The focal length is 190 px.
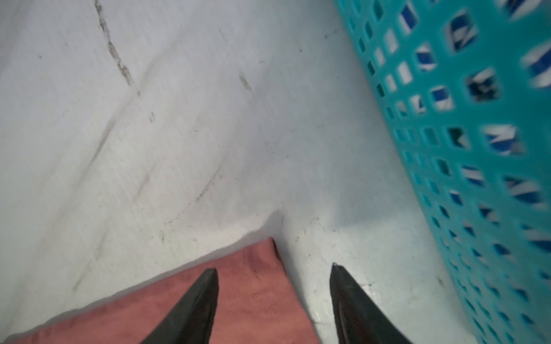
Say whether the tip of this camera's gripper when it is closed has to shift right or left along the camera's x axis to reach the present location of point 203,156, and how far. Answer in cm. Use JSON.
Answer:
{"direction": "left", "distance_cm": 4.1}

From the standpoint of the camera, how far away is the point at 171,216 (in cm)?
12.2

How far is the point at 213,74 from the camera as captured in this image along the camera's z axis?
11.5cm

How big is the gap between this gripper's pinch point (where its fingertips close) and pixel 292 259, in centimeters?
2.8

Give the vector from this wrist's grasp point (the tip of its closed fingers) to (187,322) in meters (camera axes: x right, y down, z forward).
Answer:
(-0.027, -0.002, -0.030)

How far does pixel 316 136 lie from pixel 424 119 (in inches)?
2.14

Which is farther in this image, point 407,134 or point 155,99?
point 155,99

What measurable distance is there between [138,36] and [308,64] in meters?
0.103

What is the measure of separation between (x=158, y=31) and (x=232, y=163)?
86 mm

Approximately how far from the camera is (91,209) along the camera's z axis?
125 millimetres

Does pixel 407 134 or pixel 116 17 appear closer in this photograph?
pixel 407 134

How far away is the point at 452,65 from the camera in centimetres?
4.6

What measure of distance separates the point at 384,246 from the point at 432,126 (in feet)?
0.256

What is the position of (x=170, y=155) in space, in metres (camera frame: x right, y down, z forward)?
(-0.063, -0.007, 0.120)

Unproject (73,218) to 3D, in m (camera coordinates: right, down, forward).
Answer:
(-0.131, 0.032, 0.126)

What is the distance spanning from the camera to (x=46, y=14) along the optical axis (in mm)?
119

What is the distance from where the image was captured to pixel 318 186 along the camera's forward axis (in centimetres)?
11.5

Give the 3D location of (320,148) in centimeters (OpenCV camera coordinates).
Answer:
(2.8, -1.0, 11.4)

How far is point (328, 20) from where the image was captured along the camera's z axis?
0.109m

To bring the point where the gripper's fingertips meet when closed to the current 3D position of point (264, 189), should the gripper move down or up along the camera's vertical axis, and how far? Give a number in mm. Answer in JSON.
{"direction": "up", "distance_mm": 38}

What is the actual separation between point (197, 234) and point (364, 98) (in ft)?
0.413

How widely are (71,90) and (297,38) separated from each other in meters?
0.143

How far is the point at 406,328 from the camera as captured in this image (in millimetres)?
117

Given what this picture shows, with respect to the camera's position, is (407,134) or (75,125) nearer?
(407,134)

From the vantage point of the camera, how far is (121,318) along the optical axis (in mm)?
128
